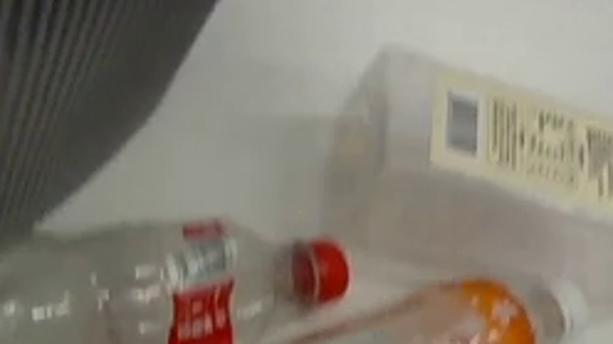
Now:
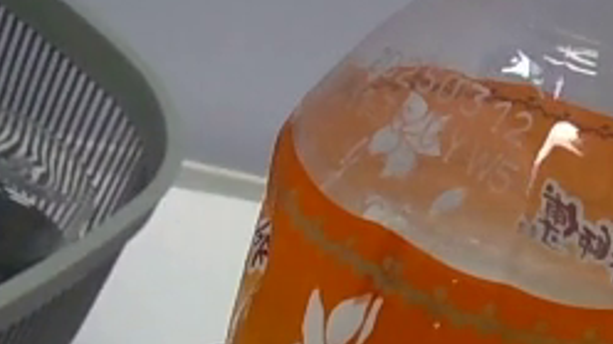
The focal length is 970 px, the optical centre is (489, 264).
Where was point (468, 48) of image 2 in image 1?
moved
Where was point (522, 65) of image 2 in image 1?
moved
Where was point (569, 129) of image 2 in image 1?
moved
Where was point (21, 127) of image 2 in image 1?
out of view
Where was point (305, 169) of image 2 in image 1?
moved
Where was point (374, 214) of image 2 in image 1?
moved
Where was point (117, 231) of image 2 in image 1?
out of view
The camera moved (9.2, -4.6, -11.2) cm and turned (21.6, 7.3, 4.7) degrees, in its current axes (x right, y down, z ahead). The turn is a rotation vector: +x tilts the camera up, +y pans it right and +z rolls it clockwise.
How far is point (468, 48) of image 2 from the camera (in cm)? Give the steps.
Match in image 1: it moved, so can't triangulate
Depth ≈ 10.5 cm
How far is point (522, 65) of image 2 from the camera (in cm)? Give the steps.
Match in image 1: it moved, so can't triangulate
Depth ≈ 10.3 cm
